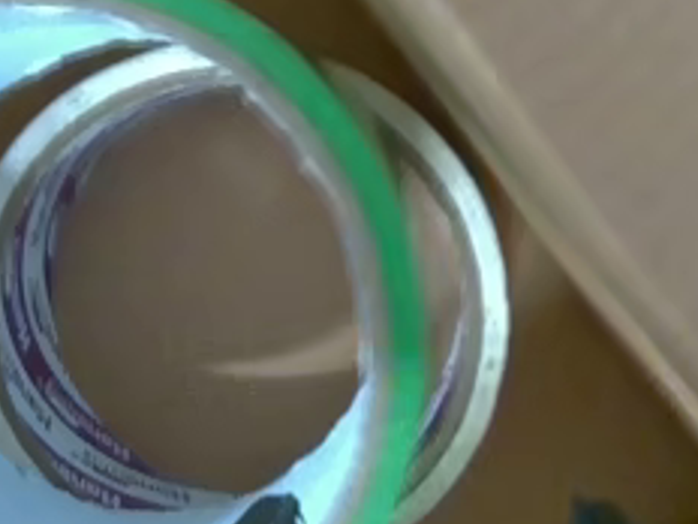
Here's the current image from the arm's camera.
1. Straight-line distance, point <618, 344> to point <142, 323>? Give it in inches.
3.5
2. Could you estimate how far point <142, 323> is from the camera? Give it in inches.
7.4
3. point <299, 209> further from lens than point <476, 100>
Yes.
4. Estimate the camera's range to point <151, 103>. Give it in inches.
7.1
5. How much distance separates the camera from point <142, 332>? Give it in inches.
7.4
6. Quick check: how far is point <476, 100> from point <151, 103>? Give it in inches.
4.4
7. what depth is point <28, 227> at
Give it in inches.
7.1
